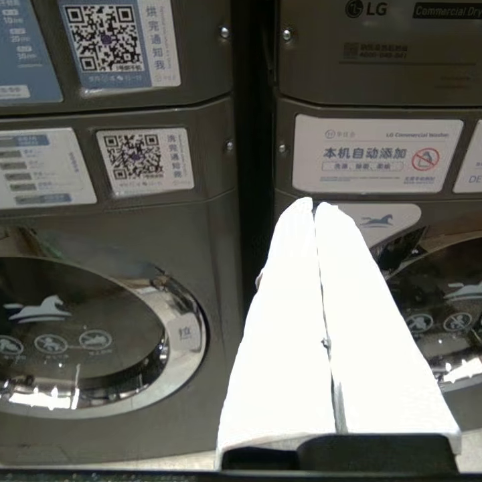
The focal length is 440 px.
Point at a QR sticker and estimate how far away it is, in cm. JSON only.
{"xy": [146, 154], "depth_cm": 50.8}
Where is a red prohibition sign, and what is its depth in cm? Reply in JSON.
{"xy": [426, 158], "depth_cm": 53.3}
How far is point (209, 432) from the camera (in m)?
1.08
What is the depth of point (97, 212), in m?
0.55
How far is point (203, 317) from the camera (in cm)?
75.6
